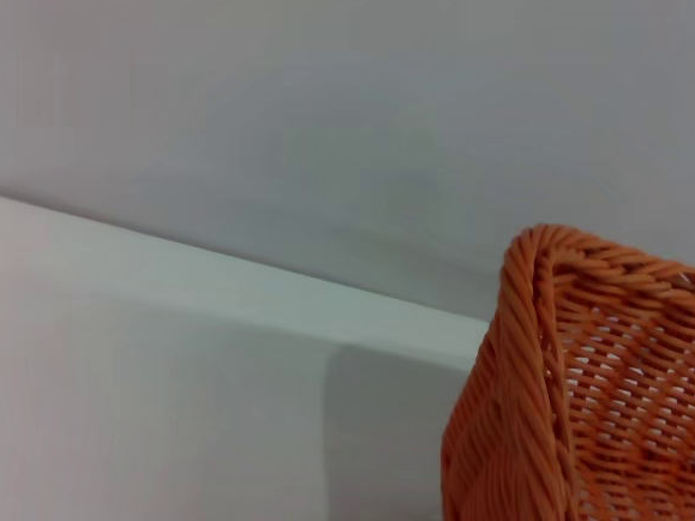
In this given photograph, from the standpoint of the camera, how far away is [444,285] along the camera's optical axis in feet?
1.246

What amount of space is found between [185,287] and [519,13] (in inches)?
6.96

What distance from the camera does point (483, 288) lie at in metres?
0.384

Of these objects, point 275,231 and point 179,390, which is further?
point 275,231

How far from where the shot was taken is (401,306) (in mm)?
376

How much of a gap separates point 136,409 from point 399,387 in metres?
0.121

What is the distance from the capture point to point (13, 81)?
279 mm

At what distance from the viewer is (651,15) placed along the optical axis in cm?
27.9

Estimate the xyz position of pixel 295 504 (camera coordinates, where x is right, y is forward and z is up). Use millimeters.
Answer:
(-19, 267, -89)

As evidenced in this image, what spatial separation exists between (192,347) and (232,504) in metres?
0.070

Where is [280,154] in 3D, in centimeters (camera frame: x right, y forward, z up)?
(-2.9, 31.3, 4.6)

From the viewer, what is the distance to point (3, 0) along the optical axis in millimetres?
255

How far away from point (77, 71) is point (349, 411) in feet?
0.569

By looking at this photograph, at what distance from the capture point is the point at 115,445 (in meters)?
0.255

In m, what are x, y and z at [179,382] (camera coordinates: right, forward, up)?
(-0.065, 0.285, -0.047)

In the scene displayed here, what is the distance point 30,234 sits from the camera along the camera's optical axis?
30.6 centimetres

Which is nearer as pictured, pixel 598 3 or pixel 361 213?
pixel 598 3

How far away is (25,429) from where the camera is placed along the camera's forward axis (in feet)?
0.808

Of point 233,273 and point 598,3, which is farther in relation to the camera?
point 233,273

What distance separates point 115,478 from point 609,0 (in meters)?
0.244

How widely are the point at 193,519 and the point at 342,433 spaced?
7.5 centimetres
